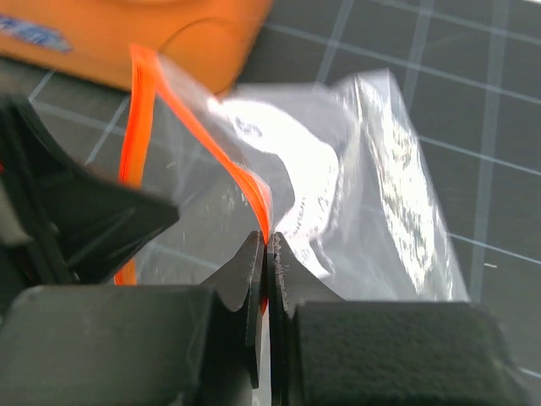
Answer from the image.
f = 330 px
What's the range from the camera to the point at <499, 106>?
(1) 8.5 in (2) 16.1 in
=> 2
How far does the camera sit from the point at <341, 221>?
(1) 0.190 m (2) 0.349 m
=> 2
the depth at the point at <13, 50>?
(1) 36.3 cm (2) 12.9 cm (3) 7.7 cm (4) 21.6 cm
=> 1
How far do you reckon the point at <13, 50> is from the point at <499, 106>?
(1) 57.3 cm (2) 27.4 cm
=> 1
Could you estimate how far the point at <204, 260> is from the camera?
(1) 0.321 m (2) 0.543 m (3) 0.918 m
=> 1
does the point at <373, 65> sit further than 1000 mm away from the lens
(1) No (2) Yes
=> 1
